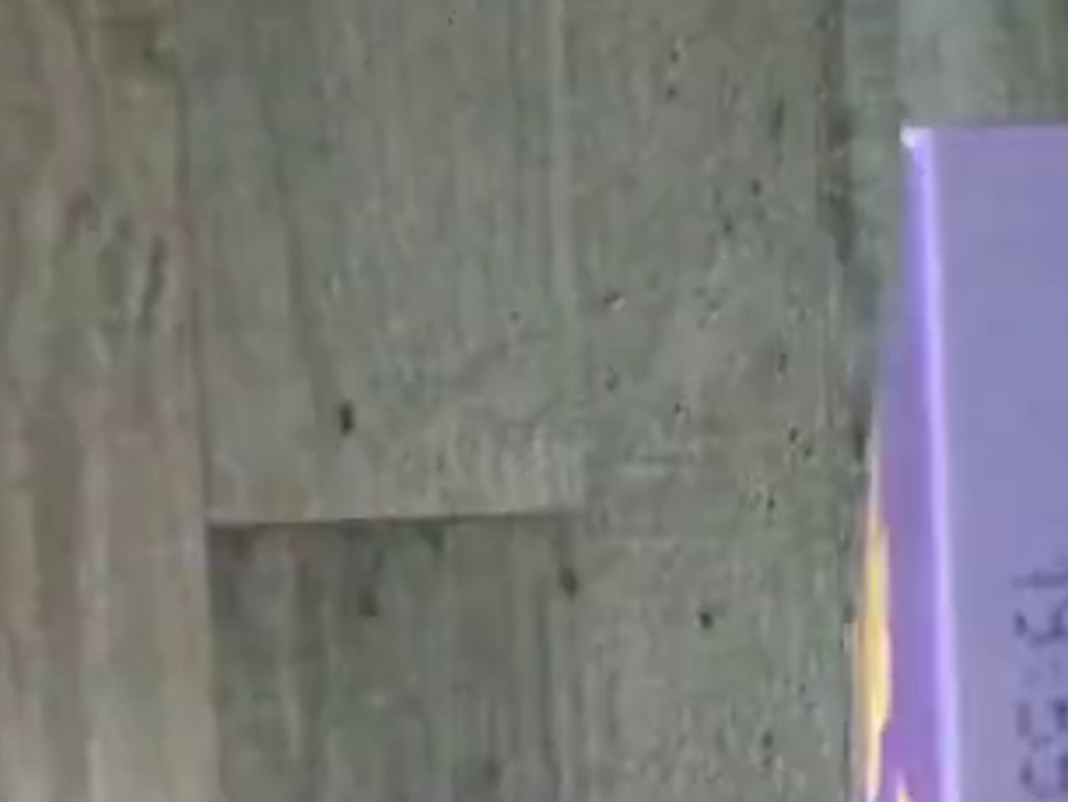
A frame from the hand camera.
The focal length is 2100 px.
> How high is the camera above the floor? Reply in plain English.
The lens's height over the floor is 479 millimeters.
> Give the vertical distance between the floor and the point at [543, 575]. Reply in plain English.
The point at [543, 575] is 0 millimeters above the floor.
